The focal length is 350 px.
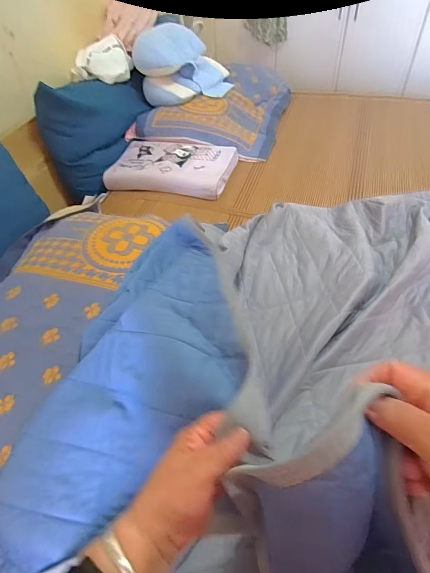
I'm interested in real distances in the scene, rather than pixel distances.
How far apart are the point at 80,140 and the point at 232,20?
62.03 inches

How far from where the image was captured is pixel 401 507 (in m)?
0.223

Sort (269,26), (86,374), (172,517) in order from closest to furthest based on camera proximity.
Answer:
(172,517) < (86,374) < (269,26)

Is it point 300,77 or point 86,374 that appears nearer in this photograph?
point 86,374

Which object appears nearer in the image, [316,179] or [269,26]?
[316,179]

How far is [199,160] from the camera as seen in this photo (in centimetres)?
115.3

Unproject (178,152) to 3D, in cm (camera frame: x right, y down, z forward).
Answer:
(-12.3, -45.4, 119.2)

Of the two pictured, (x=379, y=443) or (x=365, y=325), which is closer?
(x=379, y=443)

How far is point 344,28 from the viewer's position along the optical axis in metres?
2.086

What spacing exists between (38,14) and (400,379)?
139.2 centimetres

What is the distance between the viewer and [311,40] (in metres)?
2.150

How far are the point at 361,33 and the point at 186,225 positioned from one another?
2.119 metres

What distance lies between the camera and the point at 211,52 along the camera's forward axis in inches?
87.45

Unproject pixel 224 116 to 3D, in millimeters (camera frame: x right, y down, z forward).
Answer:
(36, -619, 1275)

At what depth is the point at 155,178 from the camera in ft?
3.629

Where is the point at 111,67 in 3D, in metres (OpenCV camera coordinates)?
(-0.355, -0.752, 1.209)

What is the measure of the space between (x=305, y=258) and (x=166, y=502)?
0.686 meters

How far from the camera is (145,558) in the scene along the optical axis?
0.804 feet

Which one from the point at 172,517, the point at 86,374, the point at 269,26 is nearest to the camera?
the point at 172,517

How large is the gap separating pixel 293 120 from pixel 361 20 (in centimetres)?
122.3

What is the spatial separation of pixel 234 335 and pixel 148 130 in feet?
3.504

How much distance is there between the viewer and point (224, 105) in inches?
51.15

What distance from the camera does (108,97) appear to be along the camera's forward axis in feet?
3.930
